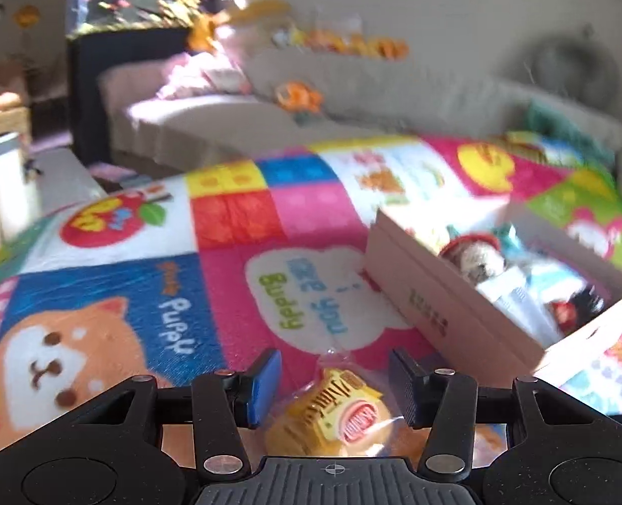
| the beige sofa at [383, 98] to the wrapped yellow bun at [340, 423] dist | 137cm |
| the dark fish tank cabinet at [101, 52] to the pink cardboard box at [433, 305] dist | 228cm |
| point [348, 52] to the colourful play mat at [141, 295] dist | 155cm |
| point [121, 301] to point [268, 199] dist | 22cm |
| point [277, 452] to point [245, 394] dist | 9cm |
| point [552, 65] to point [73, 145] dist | 268cm |
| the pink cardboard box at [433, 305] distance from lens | 27cm |
